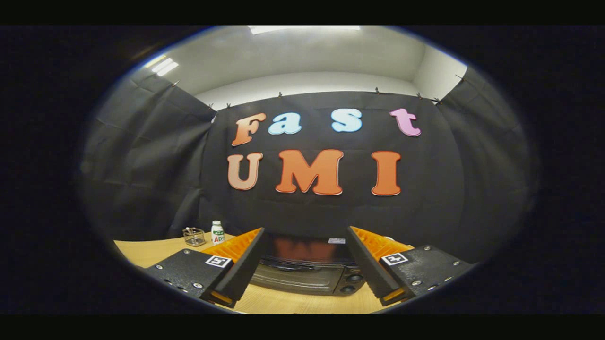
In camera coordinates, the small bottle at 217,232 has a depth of 22.5in.
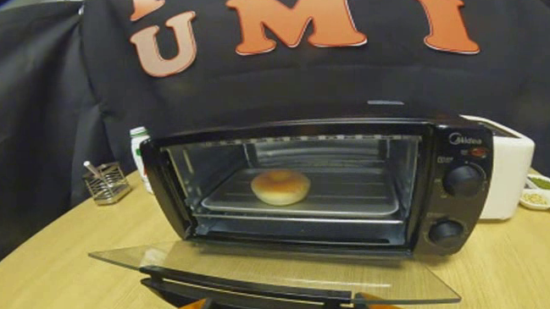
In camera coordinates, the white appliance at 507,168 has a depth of 11.2in.
